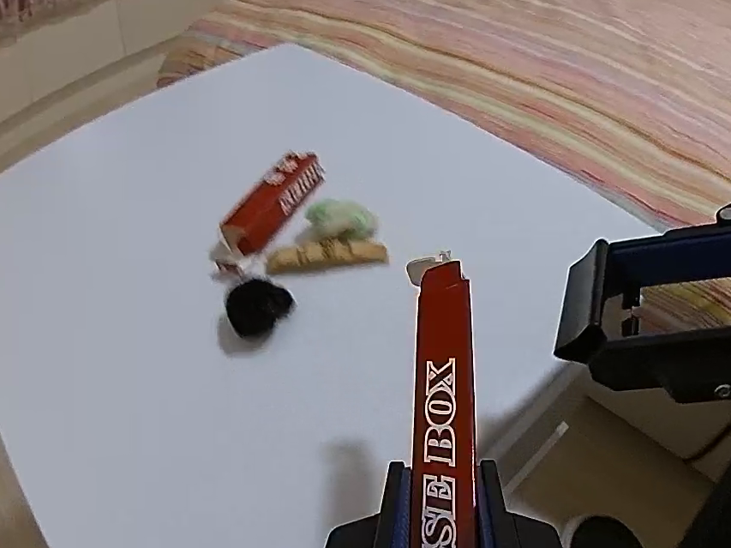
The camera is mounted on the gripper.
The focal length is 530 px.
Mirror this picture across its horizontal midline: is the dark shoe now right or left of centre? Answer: right
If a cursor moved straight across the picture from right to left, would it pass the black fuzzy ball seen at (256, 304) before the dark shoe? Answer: no
